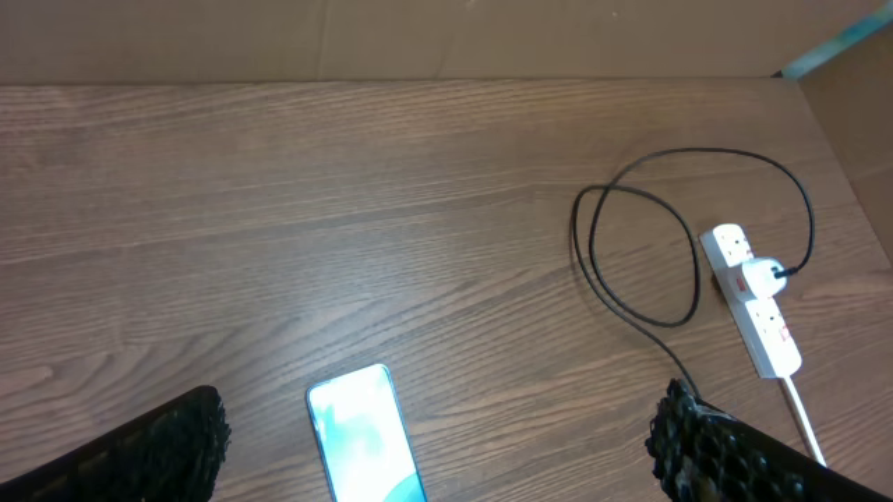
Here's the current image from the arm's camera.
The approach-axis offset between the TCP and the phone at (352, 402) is 23.6 centimetres.
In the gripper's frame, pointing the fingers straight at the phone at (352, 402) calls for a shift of 8.6 centimetres left and 23.0 centimetres down.
